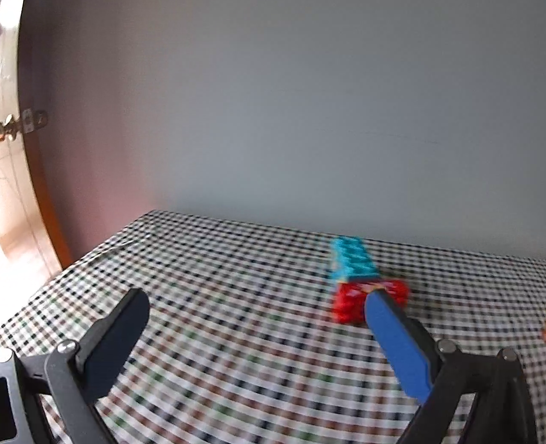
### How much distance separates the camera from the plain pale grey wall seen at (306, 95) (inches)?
It's about 14.1 inches away.

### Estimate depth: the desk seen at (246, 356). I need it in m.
0.226 metres from the camera.

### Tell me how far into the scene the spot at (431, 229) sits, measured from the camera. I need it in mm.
I'd say 385 millimetres.

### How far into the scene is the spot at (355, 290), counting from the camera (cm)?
Looks like 24.1 centimetres.

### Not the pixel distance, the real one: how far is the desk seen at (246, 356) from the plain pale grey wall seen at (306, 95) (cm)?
About 34.4 centimetres.

